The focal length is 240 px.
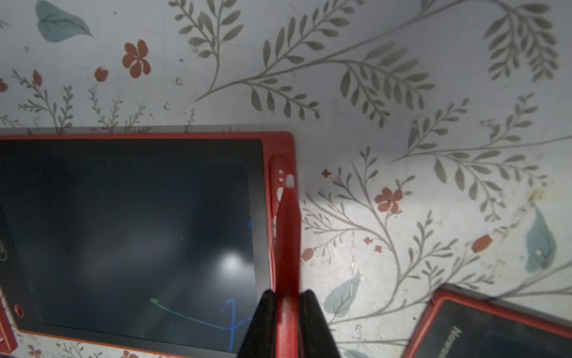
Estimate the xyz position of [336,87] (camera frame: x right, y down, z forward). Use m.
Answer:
(0.023, -0.039, 0.106)

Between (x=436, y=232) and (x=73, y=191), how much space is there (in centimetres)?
20.6

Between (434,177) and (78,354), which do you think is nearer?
(434,177)

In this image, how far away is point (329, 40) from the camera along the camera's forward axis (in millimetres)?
102

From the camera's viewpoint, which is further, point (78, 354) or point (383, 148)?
point (78, 354)

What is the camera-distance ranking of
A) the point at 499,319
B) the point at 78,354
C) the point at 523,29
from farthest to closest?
the point at 78,354 > the point at 499,319 > the point at 523,29

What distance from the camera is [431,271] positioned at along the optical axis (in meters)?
0.12

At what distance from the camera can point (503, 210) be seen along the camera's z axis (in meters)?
0.11

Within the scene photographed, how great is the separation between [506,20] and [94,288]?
26.1 cm

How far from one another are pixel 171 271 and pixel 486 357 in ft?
0.59

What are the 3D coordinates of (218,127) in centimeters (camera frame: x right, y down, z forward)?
(-3.4, -2.5, 12.3)

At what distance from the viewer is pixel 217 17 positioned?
0.11 metres

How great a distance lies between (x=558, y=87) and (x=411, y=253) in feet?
0.29

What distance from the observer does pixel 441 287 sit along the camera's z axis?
4.90 inches

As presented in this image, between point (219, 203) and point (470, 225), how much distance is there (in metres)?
0.13

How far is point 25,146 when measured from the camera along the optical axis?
0.14 m

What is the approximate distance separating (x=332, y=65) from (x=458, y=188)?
7.8cm

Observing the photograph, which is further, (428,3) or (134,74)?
(134,74)

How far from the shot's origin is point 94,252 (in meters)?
0.16

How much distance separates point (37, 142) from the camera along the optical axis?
0.14 meters

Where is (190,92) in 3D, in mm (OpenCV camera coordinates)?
(-48, -41, 120)

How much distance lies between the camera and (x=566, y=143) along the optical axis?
95 mm

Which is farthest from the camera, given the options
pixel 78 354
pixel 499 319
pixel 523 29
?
pixel 78 354
